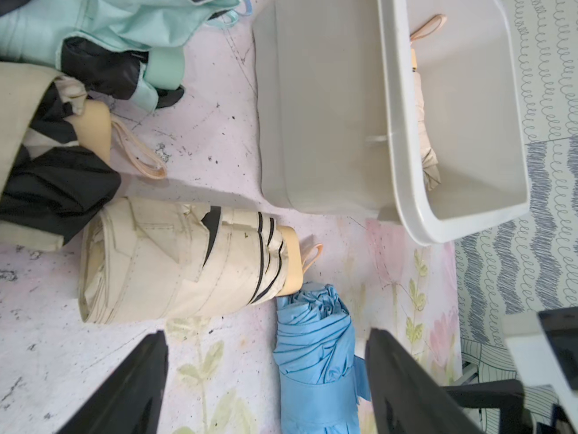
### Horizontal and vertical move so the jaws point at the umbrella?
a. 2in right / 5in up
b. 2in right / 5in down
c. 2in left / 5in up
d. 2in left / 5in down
b.

